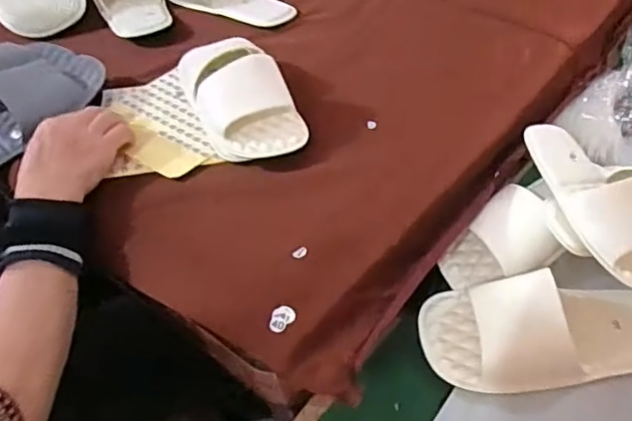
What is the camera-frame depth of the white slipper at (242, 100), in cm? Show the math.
Edge pixels: (213, 43), (269, 159)
Physical size parallel to the image plane ≈ 14.7 cm
Size in pixels = sqrt((269 - 213)^2 + (159 - 43)^2) = 129 px
Focal length ≈ 570 px
Depth = focal length * physical size / size in pixels = 570 * 14.7 / 129 = 65.0 cm
